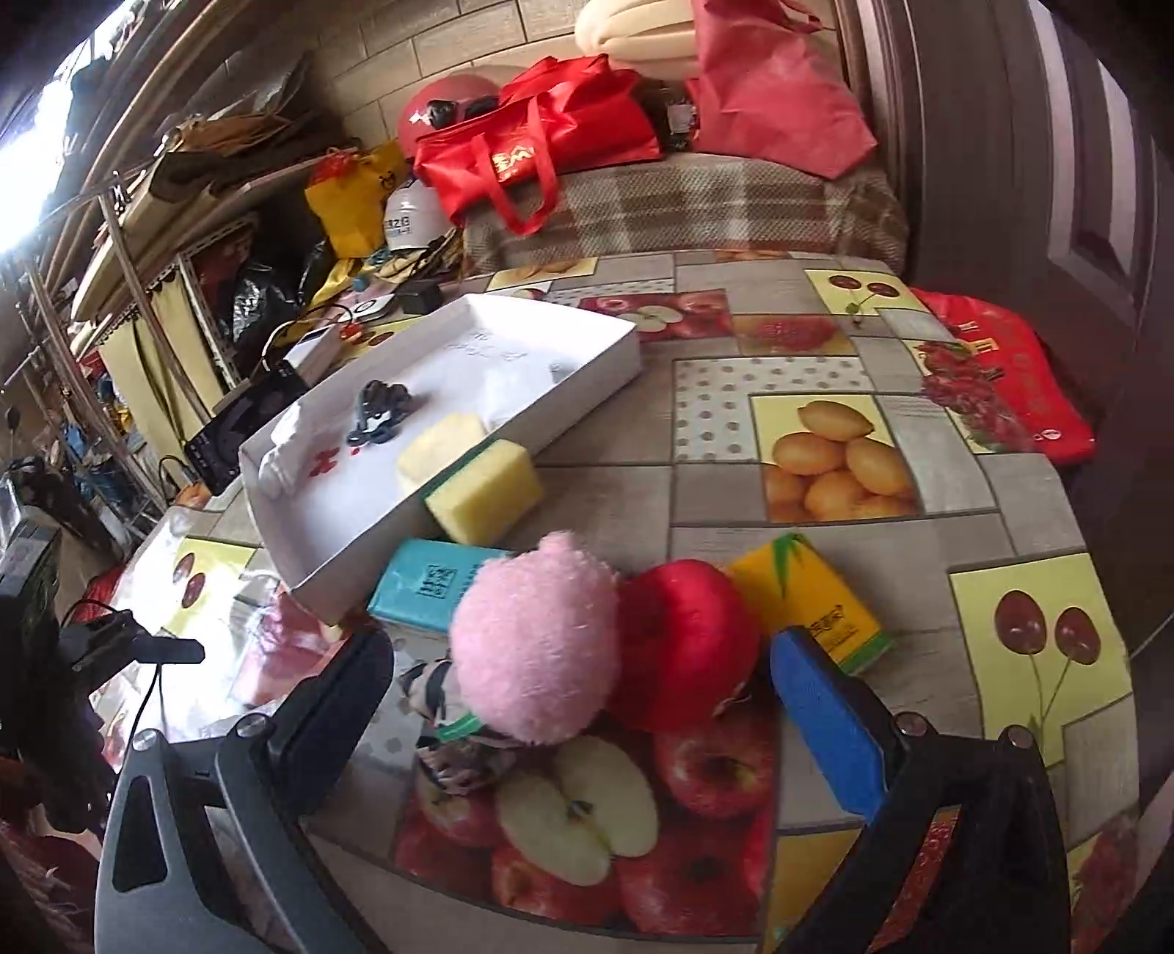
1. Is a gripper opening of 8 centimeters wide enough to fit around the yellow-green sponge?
yes
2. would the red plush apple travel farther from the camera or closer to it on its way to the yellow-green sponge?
farther
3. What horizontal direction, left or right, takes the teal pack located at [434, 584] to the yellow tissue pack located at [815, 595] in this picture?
right
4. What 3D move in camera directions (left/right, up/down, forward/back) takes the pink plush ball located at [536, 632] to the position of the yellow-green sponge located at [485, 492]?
left by 3.7 centimeters / up by 4.3 centimeters / forward by 10.2 centimeters
